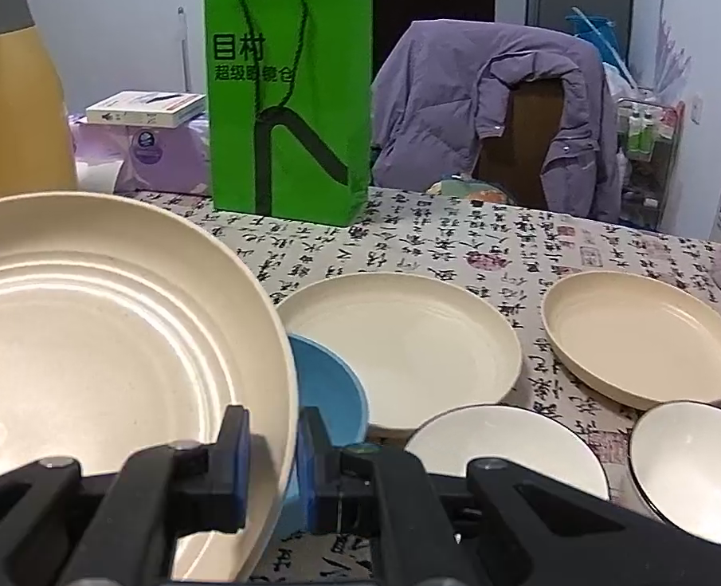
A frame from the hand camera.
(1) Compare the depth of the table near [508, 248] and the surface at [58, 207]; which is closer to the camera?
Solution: surface at [58, 207]
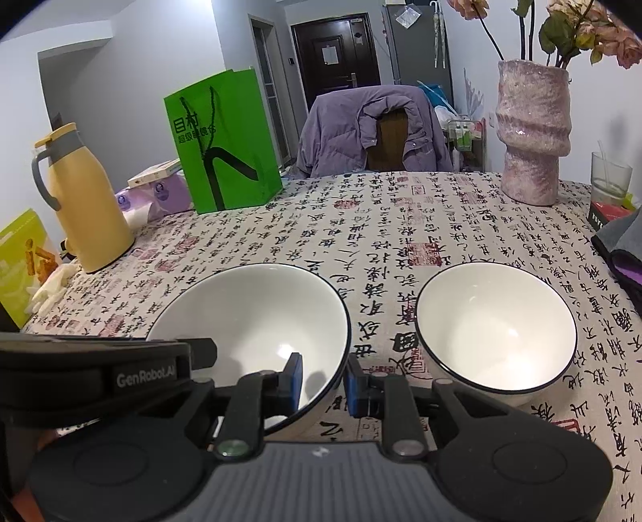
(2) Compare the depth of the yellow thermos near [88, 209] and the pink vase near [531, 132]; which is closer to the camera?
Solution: pink vase
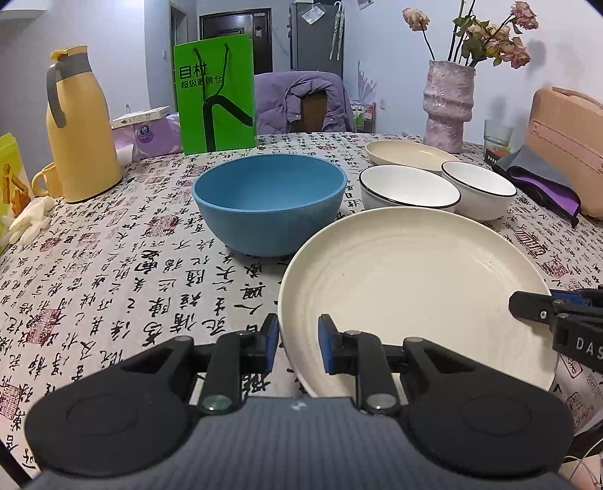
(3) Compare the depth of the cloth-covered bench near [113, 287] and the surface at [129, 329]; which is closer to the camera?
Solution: surface at [129, 329]
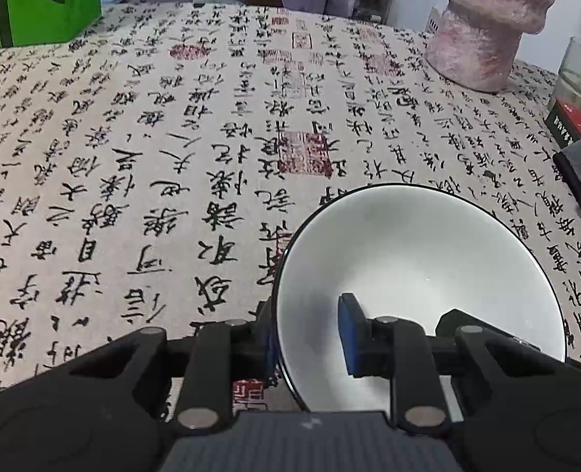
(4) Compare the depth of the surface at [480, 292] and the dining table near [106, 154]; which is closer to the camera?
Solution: surface at [480, 292]
